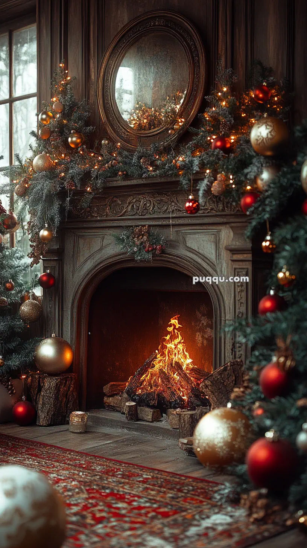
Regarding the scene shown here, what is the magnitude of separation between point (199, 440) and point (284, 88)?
225cm

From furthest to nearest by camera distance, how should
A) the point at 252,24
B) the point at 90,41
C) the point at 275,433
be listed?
the point at 90,41
the point at 252,24
the point at 275,433

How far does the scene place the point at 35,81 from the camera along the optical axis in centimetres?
584

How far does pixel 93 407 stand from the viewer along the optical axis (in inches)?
206

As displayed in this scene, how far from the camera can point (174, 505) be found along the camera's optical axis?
10.2ft

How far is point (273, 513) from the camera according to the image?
2850 mm

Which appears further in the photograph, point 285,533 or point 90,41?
point 90,41

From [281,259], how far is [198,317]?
6.83 ft

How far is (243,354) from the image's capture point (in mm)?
4152

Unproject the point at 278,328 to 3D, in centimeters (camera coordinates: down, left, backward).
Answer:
(26, -60, -298)

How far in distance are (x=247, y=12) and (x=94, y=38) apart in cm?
144

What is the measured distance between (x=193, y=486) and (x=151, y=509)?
463mm

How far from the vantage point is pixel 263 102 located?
4051 mm

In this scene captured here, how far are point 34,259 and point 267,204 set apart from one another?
2.29m

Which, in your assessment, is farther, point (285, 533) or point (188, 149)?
point (188, 149)

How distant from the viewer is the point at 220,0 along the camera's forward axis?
4383 mm

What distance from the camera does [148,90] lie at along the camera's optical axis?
188 inches

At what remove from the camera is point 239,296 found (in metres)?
4.20

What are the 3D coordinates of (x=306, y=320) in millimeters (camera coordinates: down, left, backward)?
(218, -709, -2914)

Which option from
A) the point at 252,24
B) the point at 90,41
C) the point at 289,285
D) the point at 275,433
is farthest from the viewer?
the point at 90,41

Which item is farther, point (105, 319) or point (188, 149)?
point (105, 319)

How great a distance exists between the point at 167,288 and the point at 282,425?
89.4 inches

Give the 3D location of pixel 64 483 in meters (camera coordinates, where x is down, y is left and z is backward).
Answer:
(1.16, 0.49, -3.46)
